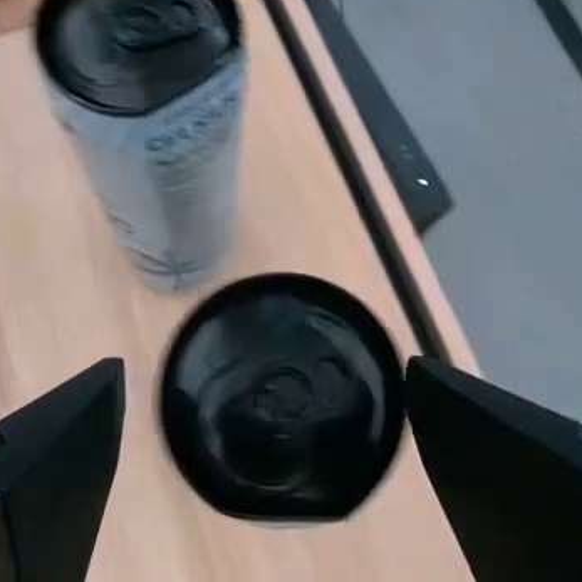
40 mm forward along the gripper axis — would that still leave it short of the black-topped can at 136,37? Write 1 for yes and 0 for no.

1

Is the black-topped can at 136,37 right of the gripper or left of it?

left

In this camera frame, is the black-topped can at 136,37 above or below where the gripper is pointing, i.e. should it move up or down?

up

